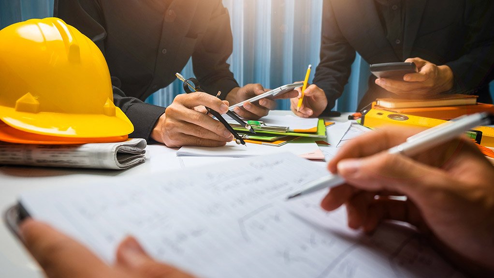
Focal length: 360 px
The notebook near (x=427, y=101) — depth?
676 mm
How much farther off is pixel (x=173, y=21) than pixel (x=146, y=119)?
317 mm
Depth reading at pixel (x=79, y=150)?
431 mm
Work out how far pixel (x=41, y=159) is from the camera's viewpoint.
427 mm
How far off is the notebook near (x=427, y=101) from pixel (x=41, y=159)?
647 mm
